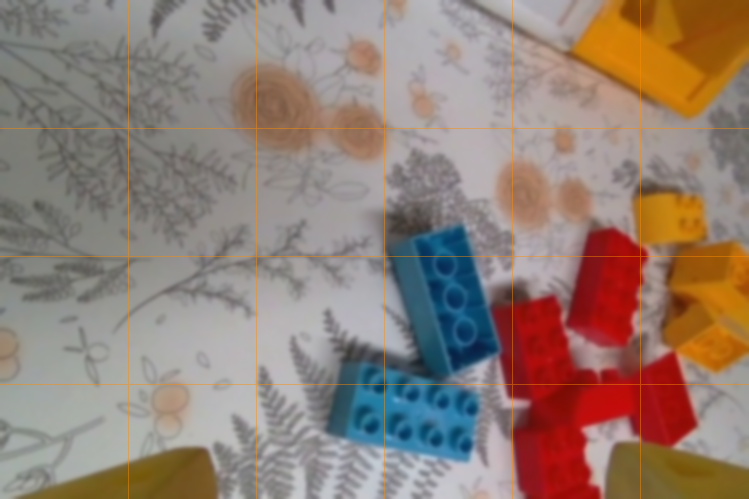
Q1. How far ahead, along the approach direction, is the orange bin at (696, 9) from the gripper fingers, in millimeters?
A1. ~350 millimeters

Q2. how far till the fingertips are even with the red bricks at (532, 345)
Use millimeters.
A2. ~161 millimeters

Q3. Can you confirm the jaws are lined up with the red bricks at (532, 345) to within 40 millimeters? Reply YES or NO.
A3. NO

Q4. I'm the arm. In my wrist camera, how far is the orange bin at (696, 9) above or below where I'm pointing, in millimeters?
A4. up: 66 millimeters

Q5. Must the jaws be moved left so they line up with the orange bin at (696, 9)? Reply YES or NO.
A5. NO

